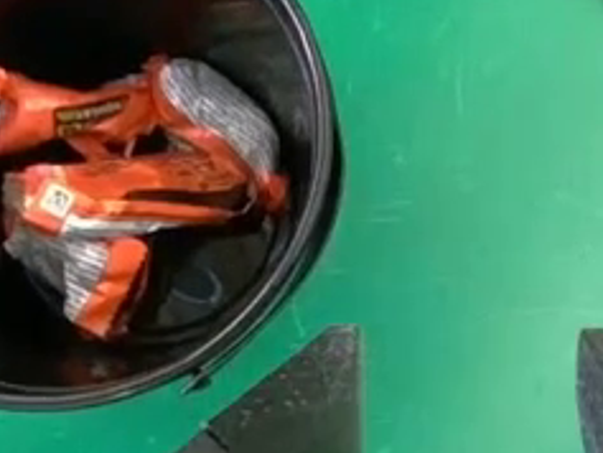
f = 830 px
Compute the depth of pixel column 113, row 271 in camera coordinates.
28.4 cm

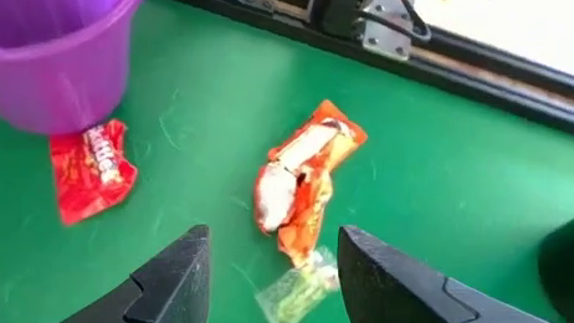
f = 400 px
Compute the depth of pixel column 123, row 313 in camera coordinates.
5.9 cm

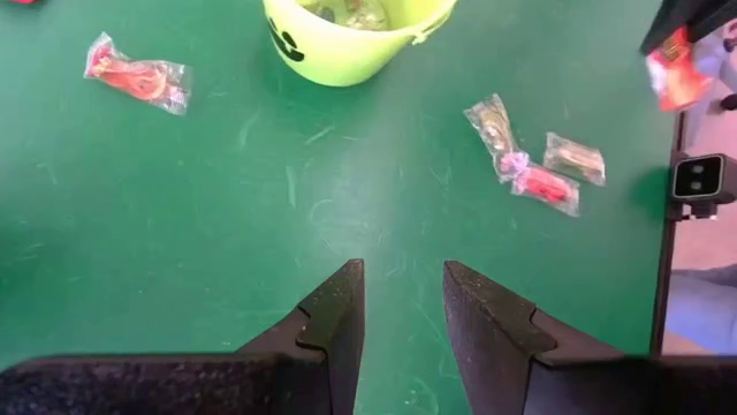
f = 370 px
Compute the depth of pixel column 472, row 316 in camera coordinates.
8.2 cm

